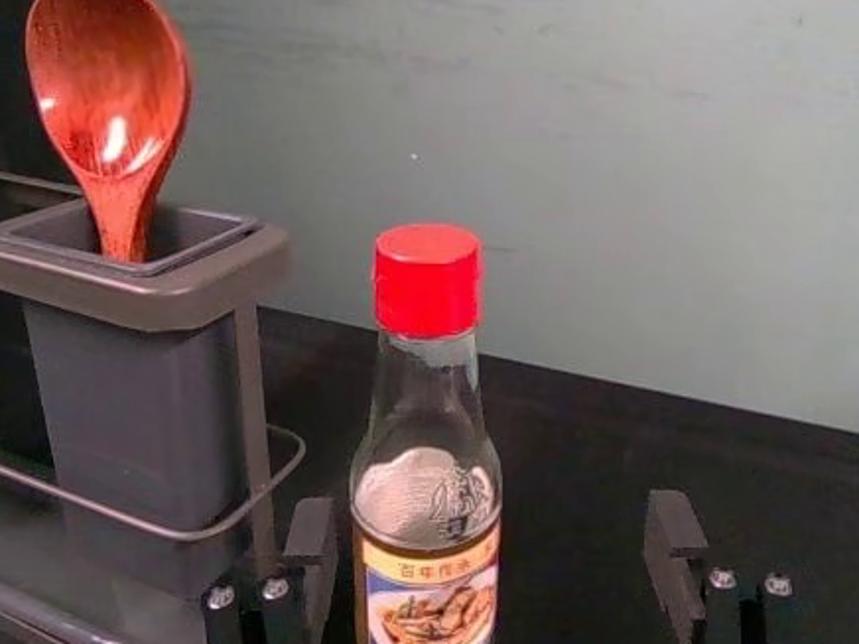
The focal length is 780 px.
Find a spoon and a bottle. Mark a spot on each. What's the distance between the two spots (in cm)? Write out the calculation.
Spoon: pixel (109, 107), depth ≈ 26.2 cm
Bottle: pixel (430, 489), depth ≈ 21.3 cm
Difference across the image ≈ 15.7 cm
Depth difference = 26.2 − 21.3 = 4.9 cm
Total distance = √(difference across the image² + depth difference²) = √(15.7² + 4.9²) = 16.4 cm
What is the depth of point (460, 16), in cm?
74.7
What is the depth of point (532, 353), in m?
0.838
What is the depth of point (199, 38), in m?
0.869
